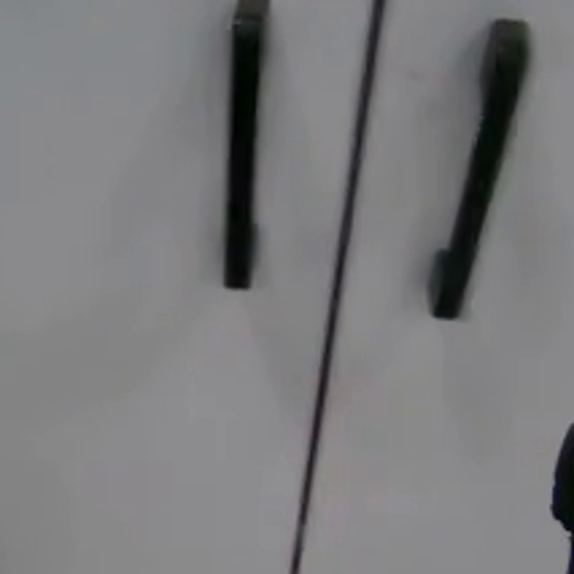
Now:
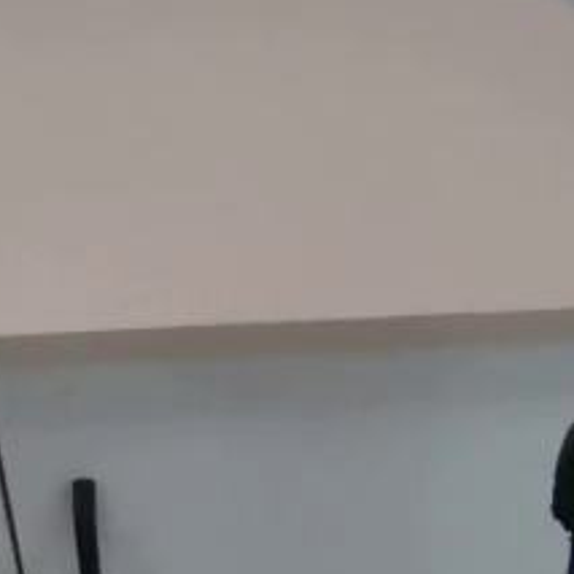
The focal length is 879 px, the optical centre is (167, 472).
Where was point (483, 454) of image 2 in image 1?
out of view
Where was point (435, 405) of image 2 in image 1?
out of view
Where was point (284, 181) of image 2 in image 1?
out of view
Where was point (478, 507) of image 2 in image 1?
out of view
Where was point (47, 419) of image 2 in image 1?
out of view
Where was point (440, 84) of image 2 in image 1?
out of view
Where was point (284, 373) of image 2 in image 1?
out of view
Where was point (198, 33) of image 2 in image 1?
out of view
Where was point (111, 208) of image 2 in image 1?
out of view
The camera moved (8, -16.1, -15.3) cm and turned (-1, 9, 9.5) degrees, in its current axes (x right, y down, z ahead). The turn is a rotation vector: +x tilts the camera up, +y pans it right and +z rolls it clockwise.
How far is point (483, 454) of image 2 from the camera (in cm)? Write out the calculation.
Same point in image 1: out of view, so can't triangulate
Depth by eye ≈ 44.7 cm
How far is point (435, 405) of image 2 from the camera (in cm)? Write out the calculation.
Same point in image 1: out of view, so can't triangulate
Depth by eye ≈ 42.1 cm
